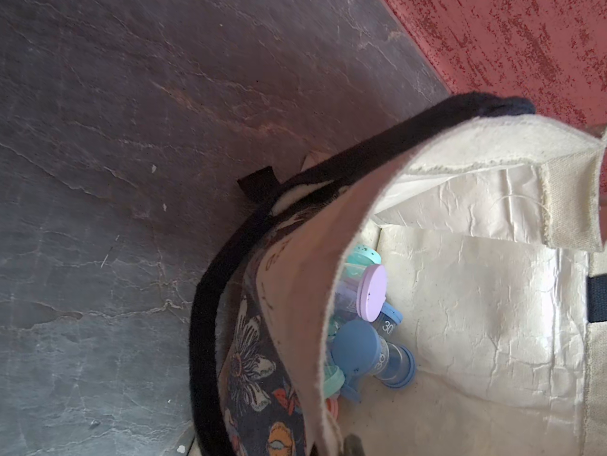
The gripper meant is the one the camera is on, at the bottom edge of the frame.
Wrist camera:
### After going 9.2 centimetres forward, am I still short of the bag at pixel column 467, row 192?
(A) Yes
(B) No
A

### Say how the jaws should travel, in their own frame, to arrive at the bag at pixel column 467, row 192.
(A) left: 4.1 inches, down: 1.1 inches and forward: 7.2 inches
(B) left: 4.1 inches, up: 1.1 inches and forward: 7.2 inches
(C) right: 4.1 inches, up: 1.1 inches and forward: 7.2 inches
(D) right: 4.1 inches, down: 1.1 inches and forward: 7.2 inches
C

